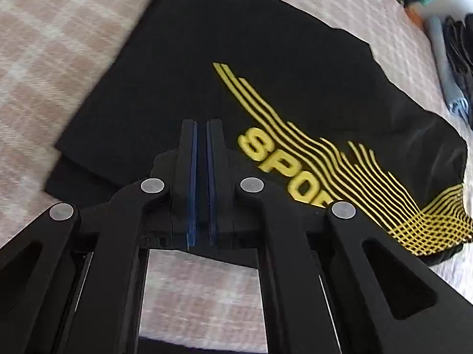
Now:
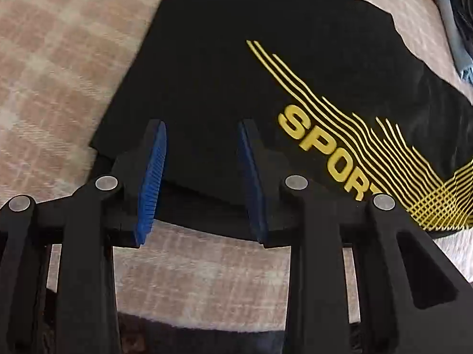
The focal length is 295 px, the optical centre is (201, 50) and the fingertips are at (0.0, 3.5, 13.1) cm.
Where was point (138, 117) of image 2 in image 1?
[100, 128]
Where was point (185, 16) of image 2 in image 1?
[156, 39]
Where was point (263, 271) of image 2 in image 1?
[214, 288]
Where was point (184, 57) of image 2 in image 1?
[150, 77]
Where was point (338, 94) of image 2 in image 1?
[306, 119]
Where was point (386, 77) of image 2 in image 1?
[362, 104]
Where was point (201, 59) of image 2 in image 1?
[167, 79]
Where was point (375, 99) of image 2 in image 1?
[348, 125]
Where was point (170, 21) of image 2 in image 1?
[142, 42]
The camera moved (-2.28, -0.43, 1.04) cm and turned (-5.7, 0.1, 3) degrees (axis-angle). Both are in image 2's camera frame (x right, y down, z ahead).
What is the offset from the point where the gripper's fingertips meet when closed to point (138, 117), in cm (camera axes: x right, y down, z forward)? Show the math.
Match in image 1: (100, 128)
Lens distortion: too large to triangulate
Estimated depth ≈ 15.7 cm
Right of the camera ≈ -3.5 cm
Down from the camera ≈ 3.7 cm
Offset = (right, down, depth) - fingertips = (-3.5, 3.7, 15.7) - (0.0, 3.5, 13.1) = (-3.5, 0.2, 2.6) cm
Would the fingertips close on that exact spot? no
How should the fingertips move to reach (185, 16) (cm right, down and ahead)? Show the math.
Match in image 1: (156, 39)
Lens distortion: small
With the camera's turn undone = (156, 39) rotated by (5.7, -0.1, -3) degrees = (154, 12)
Disparity in x = 154 - 185 = -31 px
Pixels from centre = 154 - 201 = -47 px
Depth = (focal length × move right - pixels from centre × move ahead) / disparity = (295 × (-2.28) - (-47) × 1.04) / (-31) = (-672.6 - (-48.88)) / (-31) = -623.72 / (-31) = 20.1 cm
Right of the camera = (x - centre x) × depth / focal length = (185 - 201) × 20.1 / 295 = -1.1 cm
Down from the camera = (y - centre y) × depth / focal length = (16 - 50) × 20.1 / 295 = -2.3 cm
Offset = (right, down, depth) - fingertips = (-1.1, -2.3, 20.1) - (0.0, 3.5, 13.1) = (-1.1, -5.8, 7.0) cm
Would the fingertips close on that exact spot? no
